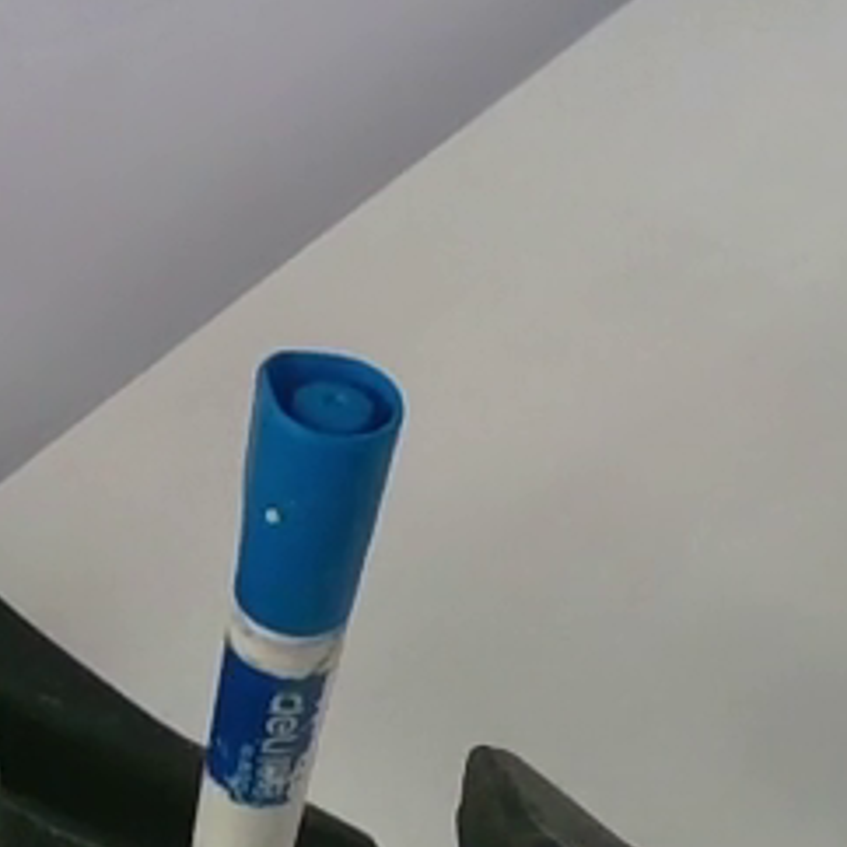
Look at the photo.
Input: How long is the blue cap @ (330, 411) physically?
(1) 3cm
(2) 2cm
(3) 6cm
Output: (1) 3cm
